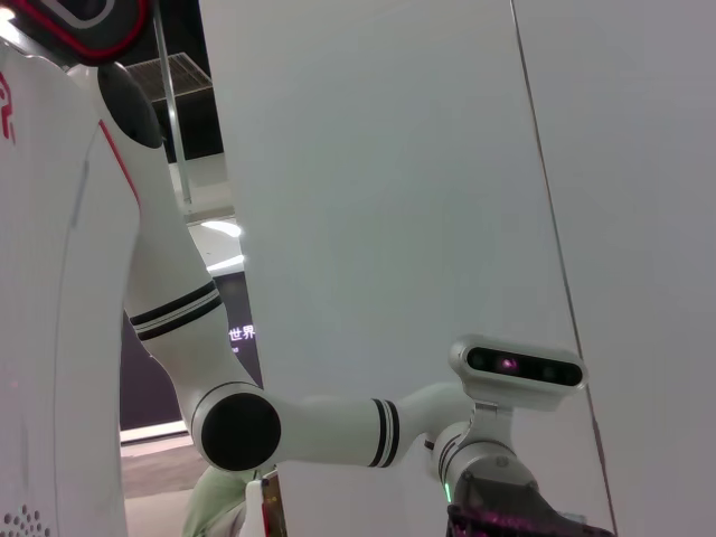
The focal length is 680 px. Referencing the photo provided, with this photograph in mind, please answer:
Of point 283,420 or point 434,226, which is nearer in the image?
point 283,420

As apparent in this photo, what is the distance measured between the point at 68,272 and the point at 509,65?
1.874 ft

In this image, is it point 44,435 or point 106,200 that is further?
point 106,200

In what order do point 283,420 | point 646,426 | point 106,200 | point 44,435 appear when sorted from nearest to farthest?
point 44,435, point 106,200, point 283,420, point 646,426

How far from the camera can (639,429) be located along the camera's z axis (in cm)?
71.3

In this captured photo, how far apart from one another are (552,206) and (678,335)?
0.605 ft

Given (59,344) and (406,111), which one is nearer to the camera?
(59,344)

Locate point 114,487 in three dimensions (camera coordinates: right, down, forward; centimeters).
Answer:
(-12.6, 10.9, 34.4)

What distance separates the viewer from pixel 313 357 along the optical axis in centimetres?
80.0

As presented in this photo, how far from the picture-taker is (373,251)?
0.79m

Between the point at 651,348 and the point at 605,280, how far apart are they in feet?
0.27

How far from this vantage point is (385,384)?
0.78 metres

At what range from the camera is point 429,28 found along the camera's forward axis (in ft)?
2.54

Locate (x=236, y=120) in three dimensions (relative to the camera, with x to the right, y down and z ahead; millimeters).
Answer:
(-157, -184, 829)

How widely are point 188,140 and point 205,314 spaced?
4.07 m

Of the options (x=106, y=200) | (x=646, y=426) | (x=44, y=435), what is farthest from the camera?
(x=646, y=426)

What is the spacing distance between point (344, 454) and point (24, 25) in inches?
15.05

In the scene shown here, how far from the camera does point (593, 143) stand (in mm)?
728

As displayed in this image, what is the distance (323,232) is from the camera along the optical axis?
2.627ft

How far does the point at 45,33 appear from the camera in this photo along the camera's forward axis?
0.958ft

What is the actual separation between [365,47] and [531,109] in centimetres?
20.6

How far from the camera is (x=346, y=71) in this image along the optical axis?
0.80 metres

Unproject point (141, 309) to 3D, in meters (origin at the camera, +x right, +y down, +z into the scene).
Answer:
(-0.159, 0.028, 0.484)
